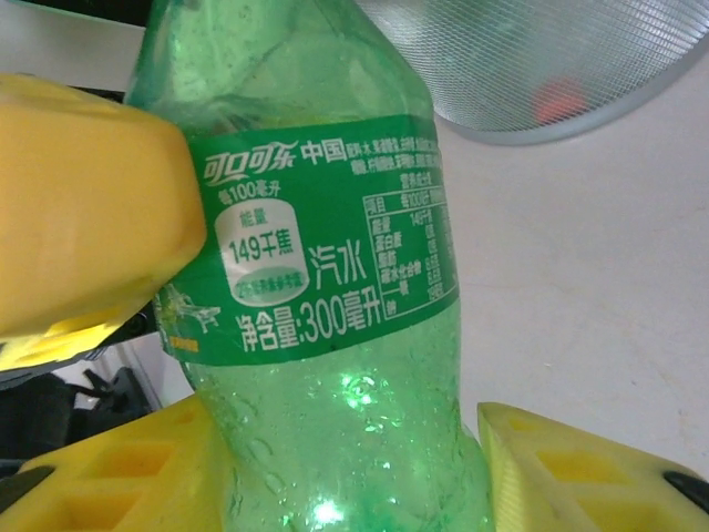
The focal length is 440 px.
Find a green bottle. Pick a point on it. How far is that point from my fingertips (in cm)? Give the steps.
Where the fingertips would meet: pixel (358, 421), depth ≈ 9.4 cm
Green bottle: pixel (311, 321), depth ≈ 6.1 cm
Ahead = object depth - fingertip depth = 6.1 - 9.4 = -3.3 cm
Right of the fingertips ≈ -0.7 cm
Down from the fingertips ≈ -2.6 cm
Straight-line distance = √(ahead² + right² + down²) = √((-3.3)² + (-0.7)² + (-2.6)²) = 4.3 cm
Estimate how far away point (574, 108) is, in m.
0.262
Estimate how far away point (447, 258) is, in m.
0.074
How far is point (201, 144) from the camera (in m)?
0.057
